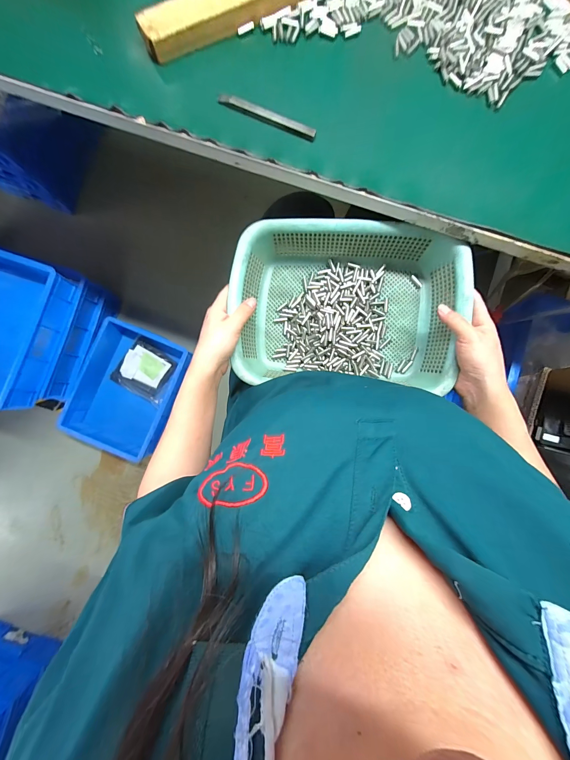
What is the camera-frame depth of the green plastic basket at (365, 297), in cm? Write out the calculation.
Opposite edges: (227, 307), (473, 307)
True span across the line of sight ≈ 34.7 cm
Span in the image = 473 - 227 = 246 px
Focal length ≈ 290 px
Distance = focal length * true span / span in the image = 290 * 34.7 / 246 = 40.9 cm
